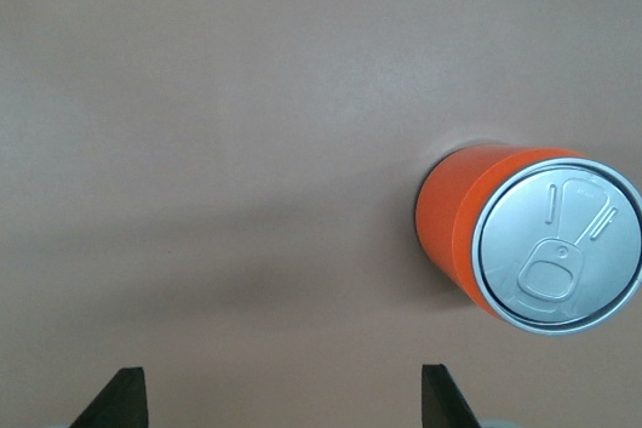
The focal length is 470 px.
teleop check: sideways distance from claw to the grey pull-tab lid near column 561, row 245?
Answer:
right: 23.5 cm
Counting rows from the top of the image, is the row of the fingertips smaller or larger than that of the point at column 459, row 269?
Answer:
larger
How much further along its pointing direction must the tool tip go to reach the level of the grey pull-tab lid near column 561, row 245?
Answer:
about 25.6 cm
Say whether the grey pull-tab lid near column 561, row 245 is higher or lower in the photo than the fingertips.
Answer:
higher
